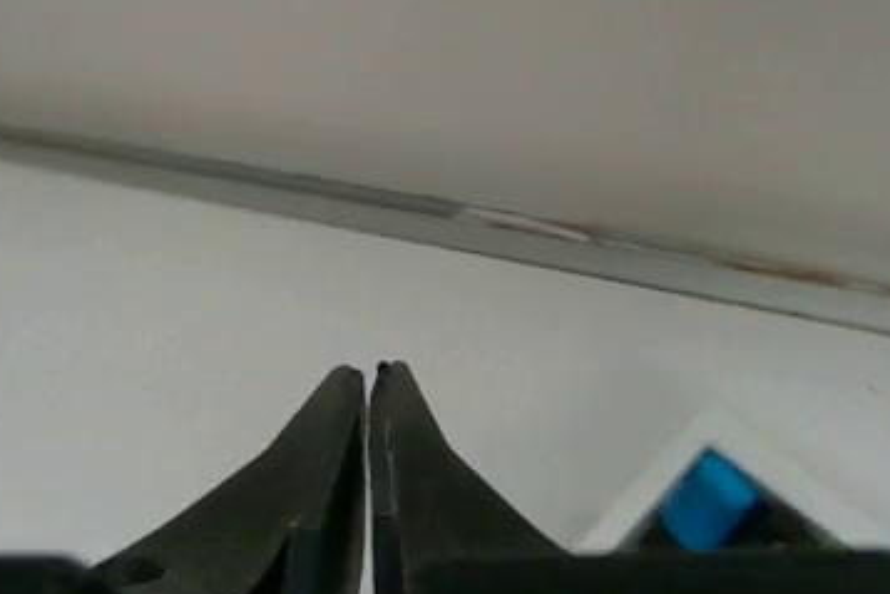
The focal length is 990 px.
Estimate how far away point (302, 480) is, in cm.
9.6
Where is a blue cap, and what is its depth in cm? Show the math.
Position in the image: (712, 498)
Endpoints: (678, 480), (735, 527)
Apparent size = √((735 − 678)² + (527 − 480)²) = 74 px
Physical size ≈ 2.7 cm
Distance = focal length × physical size / apparent size = 990 × 2.7 / 74 = 36.1 cm
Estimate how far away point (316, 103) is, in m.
0.592
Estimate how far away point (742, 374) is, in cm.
53.3
